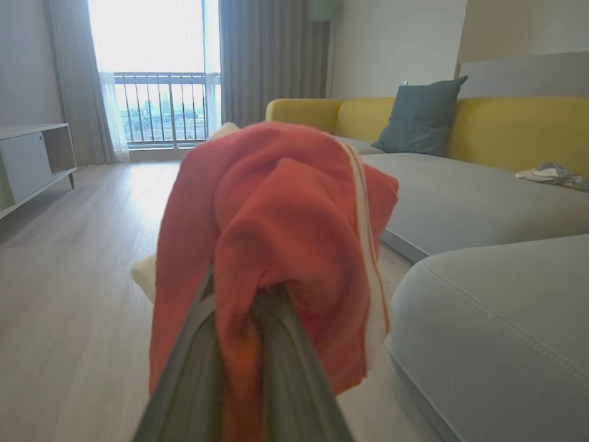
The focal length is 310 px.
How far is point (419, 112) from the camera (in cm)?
170.1
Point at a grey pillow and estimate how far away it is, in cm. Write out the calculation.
Location: (416, 132)
Edges: (394, 105), (453, 121)
Size in the image = √((453 - 394)² + (121 - 105)²) = 61 px
Actual size ≈ 36.1 cm
Distance = focal length · actual size / size in the image = 310 · 36.1 / 61 = 183.5 cm
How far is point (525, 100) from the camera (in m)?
1.30
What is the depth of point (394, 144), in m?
1.81
